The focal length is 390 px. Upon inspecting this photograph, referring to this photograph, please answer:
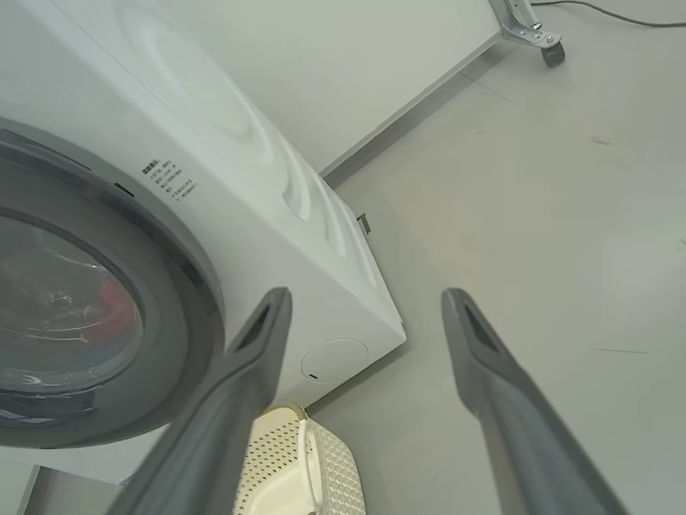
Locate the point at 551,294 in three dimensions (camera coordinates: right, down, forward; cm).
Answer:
(29.1, 5.2, 53.3)

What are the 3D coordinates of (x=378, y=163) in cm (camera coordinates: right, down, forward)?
(9.2, -24.7, 102.5)

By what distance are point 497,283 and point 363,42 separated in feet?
2.003

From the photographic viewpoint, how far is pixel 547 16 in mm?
963

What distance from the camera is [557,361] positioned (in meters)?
0.475

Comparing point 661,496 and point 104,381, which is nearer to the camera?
point 661,496

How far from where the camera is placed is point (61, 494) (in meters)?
1.044

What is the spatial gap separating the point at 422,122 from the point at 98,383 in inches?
35.65

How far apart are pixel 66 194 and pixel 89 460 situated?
481 mm

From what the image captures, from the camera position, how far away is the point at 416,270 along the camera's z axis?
0.718 meters

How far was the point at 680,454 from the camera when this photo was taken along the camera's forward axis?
0.352 metres

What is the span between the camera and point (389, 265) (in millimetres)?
767

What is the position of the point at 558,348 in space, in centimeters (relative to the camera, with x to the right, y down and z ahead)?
(27.4, 11.7, 48.4)

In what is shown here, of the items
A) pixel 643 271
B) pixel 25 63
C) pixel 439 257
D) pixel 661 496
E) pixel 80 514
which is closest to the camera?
pixel 25 63

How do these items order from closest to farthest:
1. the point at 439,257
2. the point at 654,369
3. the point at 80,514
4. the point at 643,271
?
the point at 654,369 < the point at 643,271 < the point at 439,257 < the point at 80,514

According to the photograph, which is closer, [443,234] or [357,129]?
[443,234]

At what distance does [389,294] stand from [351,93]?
20.65 inches

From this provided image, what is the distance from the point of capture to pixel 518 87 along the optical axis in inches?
33.85

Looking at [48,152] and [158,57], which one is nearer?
[48,152]

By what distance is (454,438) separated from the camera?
0.492 meters

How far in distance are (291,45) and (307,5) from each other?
8.1 cm

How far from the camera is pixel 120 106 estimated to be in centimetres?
32.2

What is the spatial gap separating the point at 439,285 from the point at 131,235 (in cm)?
47.7
